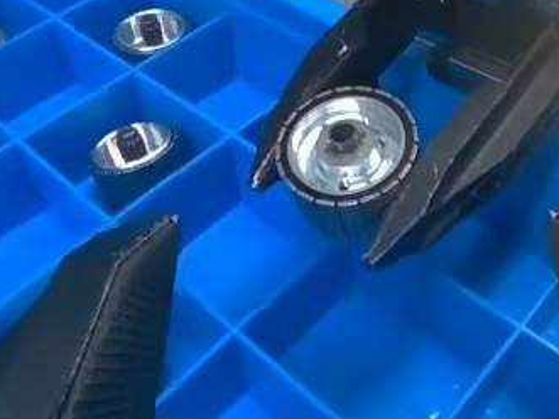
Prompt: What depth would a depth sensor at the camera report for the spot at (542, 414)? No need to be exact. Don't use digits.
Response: one hundred eighty-seven millimetres

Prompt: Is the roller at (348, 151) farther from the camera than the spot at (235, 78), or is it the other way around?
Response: the spot at (235, 78)

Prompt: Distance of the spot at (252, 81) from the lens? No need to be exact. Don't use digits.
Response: two hundred ninety-one millimetres

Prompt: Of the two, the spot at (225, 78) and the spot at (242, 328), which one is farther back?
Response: the spot at (225, 78)

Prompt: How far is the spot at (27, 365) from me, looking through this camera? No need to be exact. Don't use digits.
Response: sixty-eight millimetres

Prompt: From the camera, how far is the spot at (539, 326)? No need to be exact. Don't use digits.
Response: one hundred ninety-three millimetres

